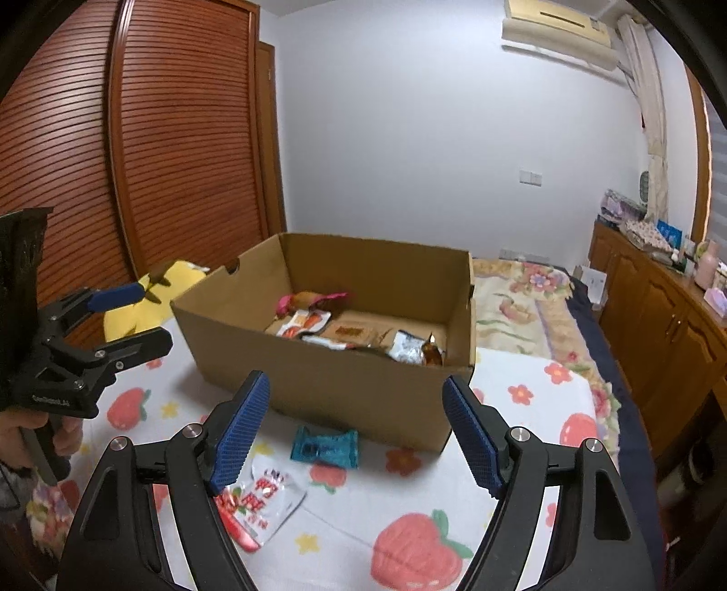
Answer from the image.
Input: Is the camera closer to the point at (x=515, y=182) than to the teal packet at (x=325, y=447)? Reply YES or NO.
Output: NO
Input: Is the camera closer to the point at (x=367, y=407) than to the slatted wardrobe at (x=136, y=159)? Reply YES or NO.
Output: YES
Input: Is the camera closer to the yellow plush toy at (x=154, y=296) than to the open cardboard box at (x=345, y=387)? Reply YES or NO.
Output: NO
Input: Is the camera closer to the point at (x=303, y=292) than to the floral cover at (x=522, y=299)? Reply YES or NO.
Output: YES
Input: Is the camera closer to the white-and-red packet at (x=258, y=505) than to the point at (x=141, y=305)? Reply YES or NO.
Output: YES
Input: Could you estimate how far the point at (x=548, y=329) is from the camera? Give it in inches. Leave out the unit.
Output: 31
